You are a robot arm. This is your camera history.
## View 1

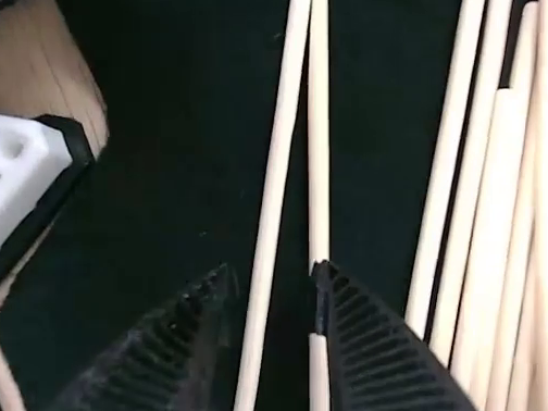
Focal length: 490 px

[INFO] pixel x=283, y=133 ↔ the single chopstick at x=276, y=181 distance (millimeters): 14
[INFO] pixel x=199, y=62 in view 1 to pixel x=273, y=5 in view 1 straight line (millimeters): 26
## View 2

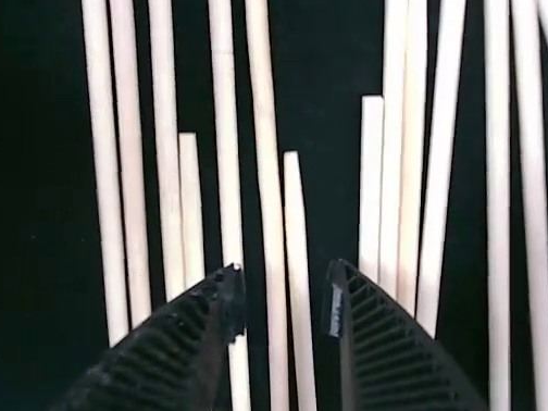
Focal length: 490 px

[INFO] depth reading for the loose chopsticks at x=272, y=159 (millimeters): 137
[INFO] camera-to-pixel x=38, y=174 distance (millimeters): 138
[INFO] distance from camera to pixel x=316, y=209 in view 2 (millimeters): 141
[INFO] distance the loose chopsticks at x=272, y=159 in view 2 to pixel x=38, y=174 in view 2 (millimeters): 65
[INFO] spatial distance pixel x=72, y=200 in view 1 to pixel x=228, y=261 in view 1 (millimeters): 48
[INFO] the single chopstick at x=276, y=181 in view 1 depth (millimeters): 139
